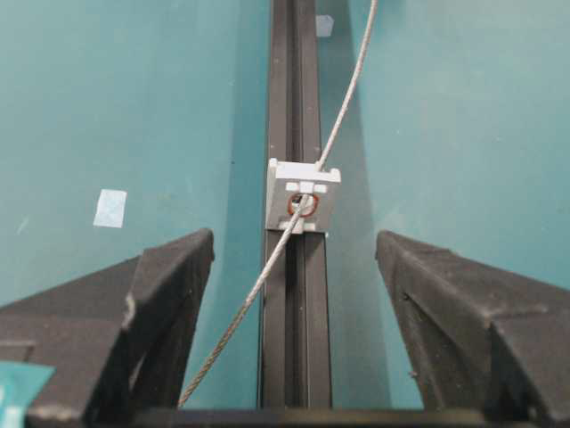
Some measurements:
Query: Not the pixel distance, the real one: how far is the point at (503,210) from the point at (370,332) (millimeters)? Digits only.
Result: 89
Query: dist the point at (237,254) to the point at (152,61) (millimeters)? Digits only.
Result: 118
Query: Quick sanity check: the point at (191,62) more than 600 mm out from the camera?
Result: No.
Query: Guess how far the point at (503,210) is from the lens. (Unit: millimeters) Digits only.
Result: 254
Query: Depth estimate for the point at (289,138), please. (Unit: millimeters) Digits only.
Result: 216
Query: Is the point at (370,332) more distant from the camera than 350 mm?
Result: No.
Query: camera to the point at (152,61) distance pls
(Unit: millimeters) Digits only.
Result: 284
